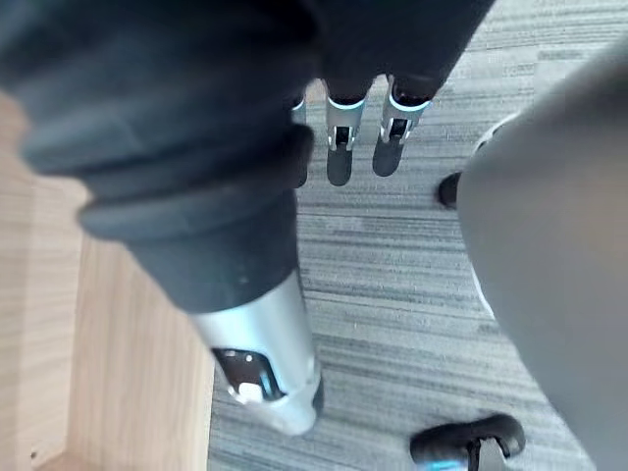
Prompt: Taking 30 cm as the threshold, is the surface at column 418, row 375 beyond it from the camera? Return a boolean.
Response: true

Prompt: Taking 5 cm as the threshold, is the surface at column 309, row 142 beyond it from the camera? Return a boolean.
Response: true

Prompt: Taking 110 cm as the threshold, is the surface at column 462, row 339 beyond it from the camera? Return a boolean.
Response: false

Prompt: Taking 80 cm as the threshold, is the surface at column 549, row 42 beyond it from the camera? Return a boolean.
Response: false

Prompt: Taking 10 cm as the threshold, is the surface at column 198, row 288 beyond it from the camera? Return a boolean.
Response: false

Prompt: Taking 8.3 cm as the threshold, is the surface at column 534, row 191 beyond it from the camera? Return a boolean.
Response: true

